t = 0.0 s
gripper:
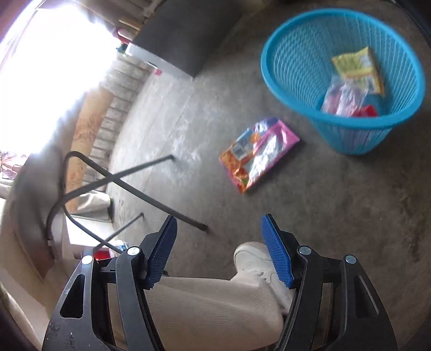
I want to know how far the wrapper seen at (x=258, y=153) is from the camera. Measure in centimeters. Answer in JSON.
{"value_cm": 45.0}

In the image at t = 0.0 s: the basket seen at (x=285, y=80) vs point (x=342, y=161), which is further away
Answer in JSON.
{"value": "point (x=342, y=161)"}

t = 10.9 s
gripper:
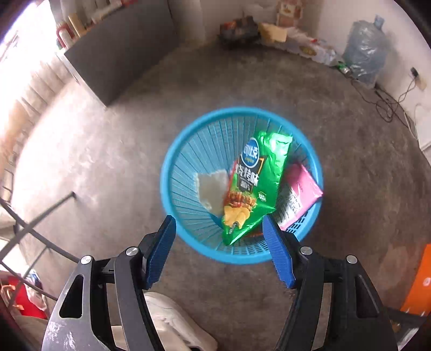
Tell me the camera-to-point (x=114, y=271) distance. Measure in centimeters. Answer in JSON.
{"value_cm": 5.8}

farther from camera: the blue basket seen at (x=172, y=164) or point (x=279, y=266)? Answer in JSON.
{"value": "blue basket seen at (x=172, y=164)"}

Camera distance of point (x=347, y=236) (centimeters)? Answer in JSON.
{"value_cm": 38.2}

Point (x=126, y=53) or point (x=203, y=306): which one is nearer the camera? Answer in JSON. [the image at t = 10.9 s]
{"value": "point (x=203, y=306)"}

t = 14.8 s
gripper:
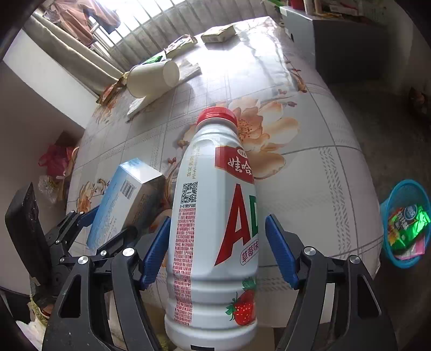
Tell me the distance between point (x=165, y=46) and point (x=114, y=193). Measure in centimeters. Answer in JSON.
{"value_cm": 216.0}

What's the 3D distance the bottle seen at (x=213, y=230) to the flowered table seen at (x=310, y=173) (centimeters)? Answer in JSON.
{"value_cm": 9.6}

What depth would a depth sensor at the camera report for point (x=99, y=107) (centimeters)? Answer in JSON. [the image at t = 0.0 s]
{"value_cm": 152.9}

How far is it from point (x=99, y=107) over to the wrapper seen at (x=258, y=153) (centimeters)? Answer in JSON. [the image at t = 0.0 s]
{"value_cm": 210.6}

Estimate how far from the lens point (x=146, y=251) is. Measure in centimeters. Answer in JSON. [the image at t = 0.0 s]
{"value_cm": 7.8}

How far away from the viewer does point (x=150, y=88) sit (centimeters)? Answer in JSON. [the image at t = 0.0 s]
{"value_cm": 135.9}

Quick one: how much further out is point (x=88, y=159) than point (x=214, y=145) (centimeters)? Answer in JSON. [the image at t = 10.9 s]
{"value_cm": 19.2}

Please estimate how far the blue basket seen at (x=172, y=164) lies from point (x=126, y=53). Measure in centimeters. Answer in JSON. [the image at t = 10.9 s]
{"value_cm": 73.0}

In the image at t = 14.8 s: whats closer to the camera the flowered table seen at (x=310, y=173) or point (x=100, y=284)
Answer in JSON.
{"value": "point (x=100, y=284)"}

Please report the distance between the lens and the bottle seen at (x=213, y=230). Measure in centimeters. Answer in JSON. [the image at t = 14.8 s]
{"value_cm": 8.6}

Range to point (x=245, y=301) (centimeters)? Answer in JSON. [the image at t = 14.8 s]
{"value_cm": 7.3}

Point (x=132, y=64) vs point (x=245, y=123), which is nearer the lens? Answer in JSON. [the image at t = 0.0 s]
{"value": "point (x=245, y=123)"}

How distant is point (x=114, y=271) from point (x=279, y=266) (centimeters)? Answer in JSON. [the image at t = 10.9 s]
{"value_cm": 8.4}

